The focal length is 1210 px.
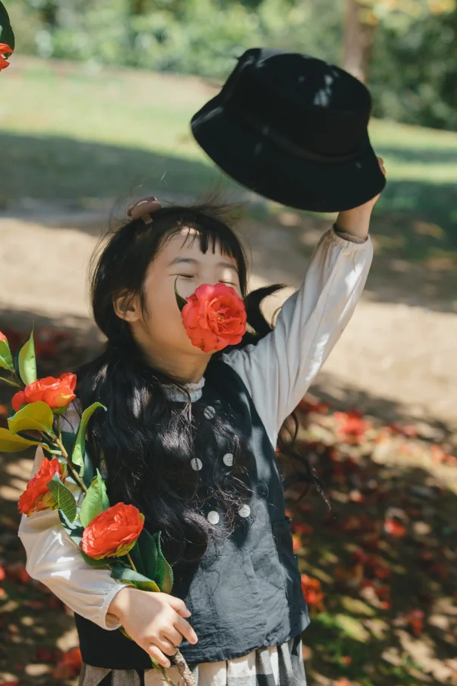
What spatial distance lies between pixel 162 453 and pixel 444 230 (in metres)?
13.7

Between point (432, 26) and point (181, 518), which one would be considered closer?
point (181, 518)

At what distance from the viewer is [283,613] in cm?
238

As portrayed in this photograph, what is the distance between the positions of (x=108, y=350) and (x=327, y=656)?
2501mm

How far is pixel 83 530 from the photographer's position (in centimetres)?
215

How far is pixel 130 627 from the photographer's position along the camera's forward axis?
2.12m

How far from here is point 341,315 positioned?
2.58m

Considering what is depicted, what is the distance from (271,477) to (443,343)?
676 cm

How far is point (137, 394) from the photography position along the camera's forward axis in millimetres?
2352

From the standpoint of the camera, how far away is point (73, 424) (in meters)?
2.31

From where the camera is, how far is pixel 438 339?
9148 millimetres

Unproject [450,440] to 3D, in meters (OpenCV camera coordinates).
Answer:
(1.29, 0.57, 7.10)

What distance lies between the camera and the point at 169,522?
2.27 meters

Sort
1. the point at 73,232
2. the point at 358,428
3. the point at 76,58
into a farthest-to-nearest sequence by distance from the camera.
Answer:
1. the point at 76,58
2. the point at 73,232
3. the point at 358,428

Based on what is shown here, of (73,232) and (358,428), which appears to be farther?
(73,232)

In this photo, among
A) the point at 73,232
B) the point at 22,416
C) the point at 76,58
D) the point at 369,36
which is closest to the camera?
the point at 22,416

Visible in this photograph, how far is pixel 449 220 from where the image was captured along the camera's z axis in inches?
645

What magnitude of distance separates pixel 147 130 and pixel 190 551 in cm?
2072

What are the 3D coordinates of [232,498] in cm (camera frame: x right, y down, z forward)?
(1, 30, 236)

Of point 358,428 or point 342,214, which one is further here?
point 358,428

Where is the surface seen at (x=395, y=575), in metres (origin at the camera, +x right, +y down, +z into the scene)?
(0.73, 1.02, 5.30)

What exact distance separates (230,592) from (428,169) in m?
20.7

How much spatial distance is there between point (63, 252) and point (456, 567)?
5.86 metres
